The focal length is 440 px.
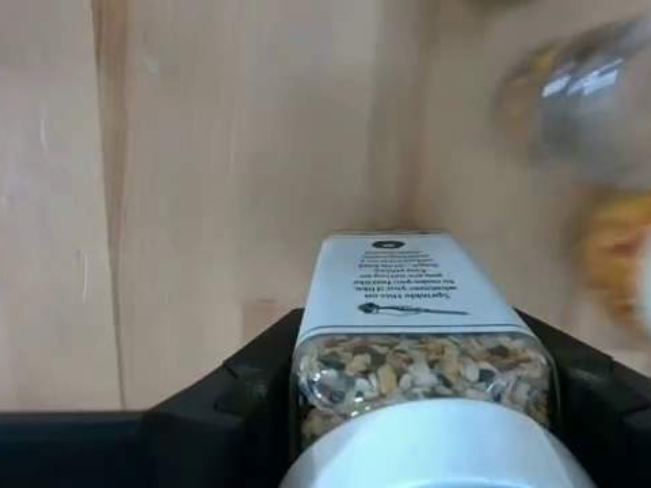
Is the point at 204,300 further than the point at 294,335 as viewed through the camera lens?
Yes

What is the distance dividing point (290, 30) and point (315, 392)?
11.3 centimetres

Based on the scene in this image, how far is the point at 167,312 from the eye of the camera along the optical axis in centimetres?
16.3

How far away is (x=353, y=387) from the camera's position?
0.201ft

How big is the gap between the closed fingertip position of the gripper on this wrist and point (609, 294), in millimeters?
75

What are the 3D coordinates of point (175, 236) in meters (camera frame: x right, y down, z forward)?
(-0.051, -0.003, 0.155)

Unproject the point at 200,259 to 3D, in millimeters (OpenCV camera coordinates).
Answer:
(-43, 5, 157)

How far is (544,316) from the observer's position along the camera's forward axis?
6.26 inches

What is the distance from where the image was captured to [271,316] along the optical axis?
16.2 cm

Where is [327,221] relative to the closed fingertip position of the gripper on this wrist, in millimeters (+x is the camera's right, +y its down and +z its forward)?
(-17, -28, 43)

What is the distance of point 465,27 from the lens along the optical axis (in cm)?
13.3

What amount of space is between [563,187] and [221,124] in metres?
0.117

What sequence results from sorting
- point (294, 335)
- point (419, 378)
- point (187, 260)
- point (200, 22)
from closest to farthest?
point (419, 378) → point (294, 335) → point (200, 22) → point (187, 260)

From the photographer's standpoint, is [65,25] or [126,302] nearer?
[65,25]

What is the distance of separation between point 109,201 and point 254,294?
0.189 feet

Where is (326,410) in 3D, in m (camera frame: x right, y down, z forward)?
(0.000, 0.023, 0.061)

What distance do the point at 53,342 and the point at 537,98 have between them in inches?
7.45

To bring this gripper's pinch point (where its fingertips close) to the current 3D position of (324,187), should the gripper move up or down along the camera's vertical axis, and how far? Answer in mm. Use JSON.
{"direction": "up", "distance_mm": 39}

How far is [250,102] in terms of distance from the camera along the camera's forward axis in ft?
0.463

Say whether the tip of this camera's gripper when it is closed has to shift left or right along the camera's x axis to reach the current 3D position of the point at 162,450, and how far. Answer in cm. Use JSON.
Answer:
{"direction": "left", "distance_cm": 3.3}

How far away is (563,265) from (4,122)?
0.193 metres

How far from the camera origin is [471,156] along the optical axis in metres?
0.144

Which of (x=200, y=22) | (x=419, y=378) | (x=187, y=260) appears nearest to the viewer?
(x=419, y=378)

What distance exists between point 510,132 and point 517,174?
14 millimetres

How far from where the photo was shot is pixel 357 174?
0.481 feet

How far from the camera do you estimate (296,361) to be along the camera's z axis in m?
0.070

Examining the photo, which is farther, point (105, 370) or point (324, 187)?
point (105, 370)
